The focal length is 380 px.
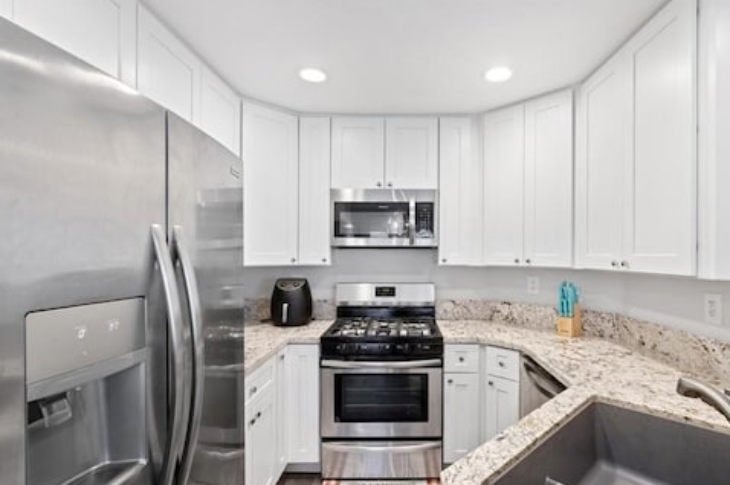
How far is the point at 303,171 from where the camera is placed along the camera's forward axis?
9.14 feet

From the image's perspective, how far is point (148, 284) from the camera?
865mm

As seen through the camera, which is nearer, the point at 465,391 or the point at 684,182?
the point at 684,182

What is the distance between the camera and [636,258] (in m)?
1.60

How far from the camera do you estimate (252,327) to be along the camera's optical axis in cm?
276

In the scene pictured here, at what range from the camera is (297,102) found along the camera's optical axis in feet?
8.62

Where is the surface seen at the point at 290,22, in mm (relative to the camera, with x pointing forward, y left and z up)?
(1733, 299, 933)

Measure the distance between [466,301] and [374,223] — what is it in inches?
38.0

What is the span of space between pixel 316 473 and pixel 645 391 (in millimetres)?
1972

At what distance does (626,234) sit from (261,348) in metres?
1.93

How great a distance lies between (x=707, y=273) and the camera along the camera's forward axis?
3.99 feet

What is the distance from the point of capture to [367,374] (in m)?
2.31

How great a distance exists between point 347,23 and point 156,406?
62.9 inches

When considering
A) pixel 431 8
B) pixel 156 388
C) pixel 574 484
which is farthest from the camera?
pixel 431 8

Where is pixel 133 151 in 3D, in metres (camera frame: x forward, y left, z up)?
(0.85, 0.46, 0.18)

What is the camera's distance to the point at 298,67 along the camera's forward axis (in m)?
2.15

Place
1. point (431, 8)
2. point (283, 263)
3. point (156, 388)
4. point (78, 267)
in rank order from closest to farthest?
point (78, 267) → point (156, 388) → point (431, 8) → point (283, 263)

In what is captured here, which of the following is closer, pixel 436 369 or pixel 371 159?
pixel 436 369

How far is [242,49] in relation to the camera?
1.99 metres

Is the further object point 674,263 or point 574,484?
point 674,263

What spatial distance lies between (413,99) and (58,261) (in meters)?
2.19

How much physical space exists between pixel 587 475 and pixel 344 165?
227 centimetres

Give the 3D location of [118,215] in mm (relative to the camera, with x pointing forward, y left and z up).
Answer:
(804, 473, 48)
